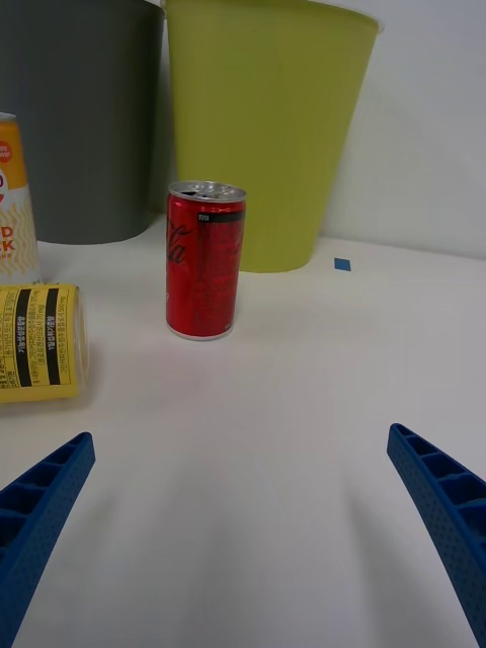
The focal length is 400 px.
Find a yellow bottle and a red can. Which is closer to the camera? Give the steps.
Yellow bottle: pixel (42, 341), depth: about 19.1 cm
Red can: pixel (206, 260), depth: about 26.2 cm
Comparison: 19.1 < 26.2
Closer to the camera: yellow bottle
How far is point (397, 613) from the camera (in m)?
0.15
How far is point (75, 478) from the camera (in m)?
0.12
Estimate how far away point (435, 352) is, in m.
0.32
